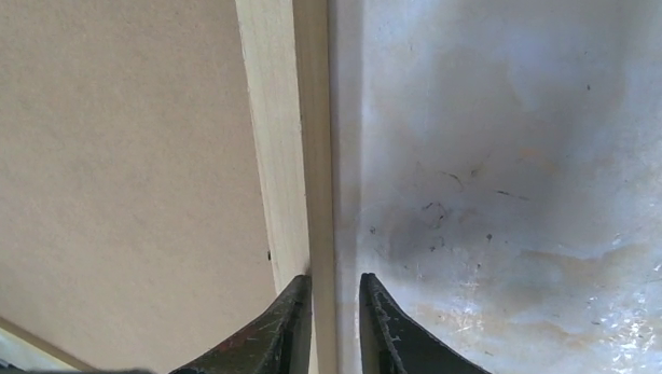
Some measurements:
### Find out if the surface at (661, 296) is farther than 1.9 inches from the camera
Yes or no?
yes

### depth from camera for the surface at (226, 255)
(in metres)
I'd say 0.180 metres.

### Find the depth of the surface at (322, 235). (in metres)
Approximately 0.147 metres.

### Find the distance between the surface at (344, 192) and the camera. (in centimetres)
Roughly 14.1 centimetres from the viewpoint.

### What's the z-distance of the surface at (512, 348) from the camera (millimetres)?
Its depth is about 143 millimetres.

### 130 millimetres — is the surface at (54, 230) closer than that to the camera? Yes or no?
no

